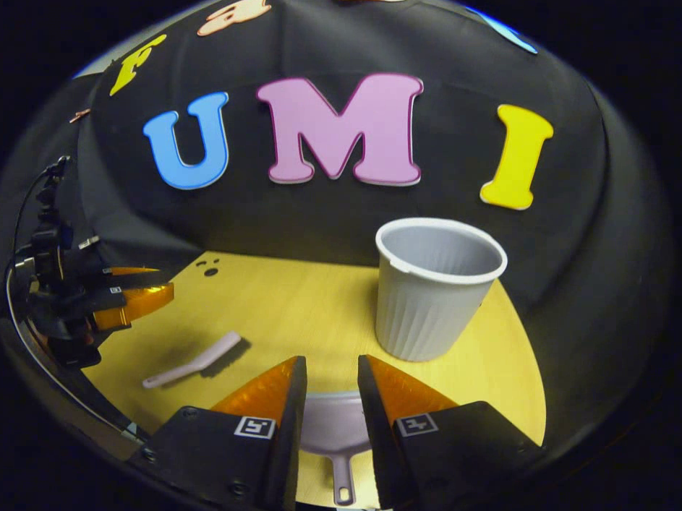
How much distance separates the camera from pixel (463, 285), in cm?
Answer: 27.4cm
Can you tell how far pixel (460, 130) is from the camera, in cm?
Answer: 38.2cm
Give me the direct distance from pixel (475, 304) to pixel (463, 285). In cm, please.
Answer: 7.0cm
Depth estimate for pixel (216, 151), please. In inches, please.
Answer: 19.0in
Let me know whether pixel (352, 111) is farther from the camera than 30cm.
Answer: yes
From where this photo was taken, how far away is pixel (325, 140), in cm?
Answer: 45.3cm
